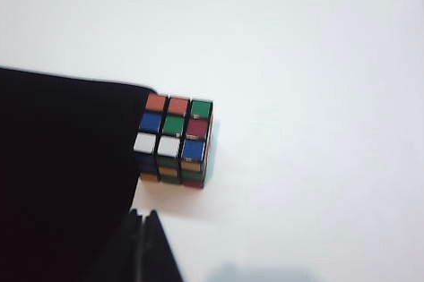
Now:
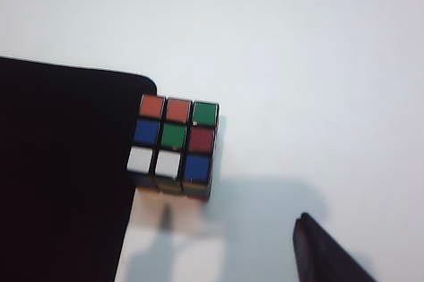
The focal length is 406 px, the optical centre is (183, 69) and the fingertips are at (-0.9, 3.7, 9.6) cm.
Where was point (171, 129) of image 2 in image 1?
[172, 119]
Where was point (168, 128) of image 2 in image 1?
[169, 119]
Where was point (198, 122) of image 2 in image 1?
[195, 115]
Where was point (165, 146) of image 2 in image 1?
[166, 132]
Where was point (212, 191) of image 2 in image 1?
[206, 180]
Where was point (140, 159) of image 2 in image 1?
[145, 142]
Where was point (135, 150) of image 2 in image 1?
[141, 135]
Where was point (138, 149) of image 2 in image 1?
[143, 135]
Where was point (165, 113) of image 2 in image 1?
[167, 107]
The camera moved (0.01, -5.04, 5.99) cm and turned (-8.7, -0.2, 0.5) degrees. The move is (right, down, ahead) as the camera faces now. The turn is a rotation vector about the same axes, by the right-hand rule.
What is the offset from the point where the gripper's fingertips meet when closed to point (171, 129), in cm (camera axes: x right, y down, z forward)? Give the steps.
In image 1: (172, 119)
Lens distortion: small
Without the rotation = (172, 119) rotated by (8.7, 0.2, -0.5) degrees = (174, 57)
Shift in y = 57 − 129 = -72 px
Pixels from centre = 57 − 69 = -12 px
Depth = (focal length × move down − pixels from centre × move ahead) ÷ shift = (406 × (-5.04) − (-12) × 5.99) ÷ (-72) = (-2046.24 − (-71.88)) ÷ (-72) = -1974.36 ÷ (-72) = 27.4 cm
Right of the camera = (x − centre x) × depth ÷ focal length = (171 − 183) × 27.4 ÷ 406 = -0.8 cm
Down from the camera = (y − centre y) × depth ÷ focal length = (129 − 69) × 27.4 ÷ 406 = 4.0 cm
Offset = (right, down, depth) − fingertips = (-0.8, 4.0, 27.4) − (-0.9, 3.7, 9.6) = (0.1, 0.3, 17.8) cm
Would the fingertips close on that exact spot? no
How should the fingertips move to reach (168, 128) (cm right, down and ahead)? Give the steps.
In image 1: (169, 119)
Lens distortion: small
Without the rotation = (169, 119) rotated by (8.7, 0.2, -0.5) degrees = (171, 57)
Shift in y = 57 − 128 = -71 px
Pixels from centre = 57 − 69 = -12 px
Depth = (focal length × move down − pixels from centre × move ahead) ÷ shift = (406 × (-5.04) − (-12) × 5.99) ÷ (-71) = (-2046.24 − (-71.88)) ÷ (-71) = -1974.36 ÷ (-71) = 27.8 cm
Right of the camera = (x − centre x) × depth ÷ focal length = (168 − 183) × 27.8 ÷ 406 = -1.0 cm
Down from the camera = (y − centre y) × depth ÷ focal length = (128 − 69) × 27.8 ÷ 406 = 4.0 cm
Offset = (right, down, depth) − fingertips = (-1.0, 4.0, 27.8) − (-0.9, 3.7, 9.6) = (-0.1, 0.3, 18.2) cm
Would the fingertips close on that exact spot? no
